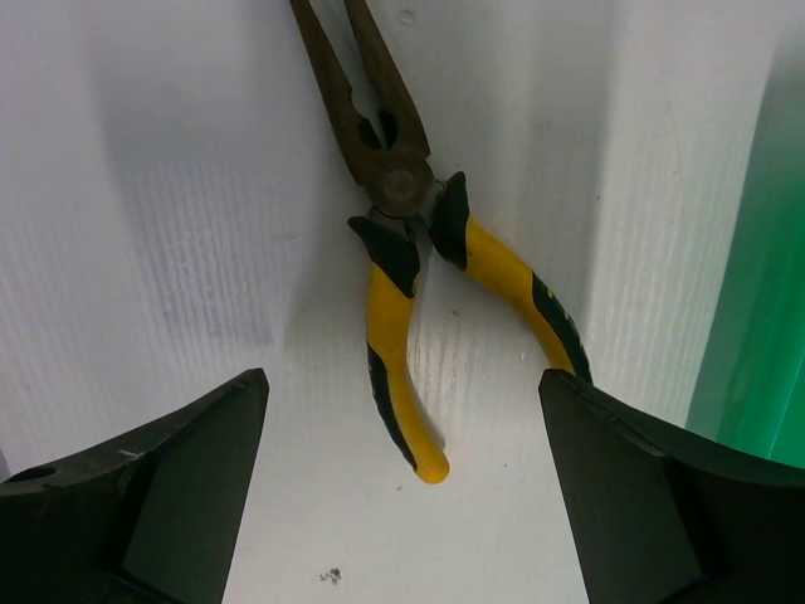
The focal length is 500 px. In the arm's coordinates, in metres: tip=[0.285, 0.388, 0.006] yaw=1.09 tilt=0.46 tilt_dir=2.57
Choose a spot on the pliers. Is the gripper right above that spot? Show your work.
Pliers: at (390, 166)
Going straight down, the gripper lands at: (401, 374)
Gap right in the image ~ -0.002 m
Gap up in the image ~ 0.062 m
Image right, in the arm's axes = (cos(yaw), sin(yaw)) = (cos(1.09), sin(1.09)) = (0.462, 0.887)
Image up, in the arm's axes = (-sin(yaw), cos(yaw)) = (-0.887, 0.462)
Move = gap right * image right + gap up * image up = -0.002 * (0.462, 0.887) + 0.062 * (-0.887, 0.462) = (-0.056, 0.027) m
Target = tip + move = (0.285, 0.388) + (-0.056, 0.027) = (0.229, 0.415) m
Distance to move = sqrt((-0.056)**2 + 0.027**2) = 0.062 m
Lined up (within 0.02 m)? 0.062 >= 0.02, so no
